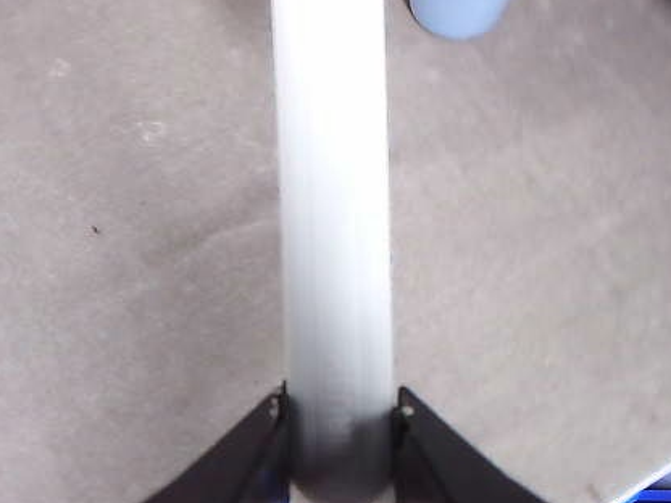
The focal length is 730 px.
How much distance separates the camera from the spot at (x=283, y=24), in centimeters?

11.5

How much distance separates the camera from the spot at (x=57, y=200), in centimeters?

39.0

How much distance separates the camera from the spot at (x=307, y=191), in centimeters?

11.5

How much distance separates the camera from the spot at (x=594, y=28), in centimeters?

42.9

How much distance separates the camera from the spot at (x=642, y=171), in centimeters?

39.1

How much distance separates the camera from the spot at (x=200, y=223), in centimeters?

38.3

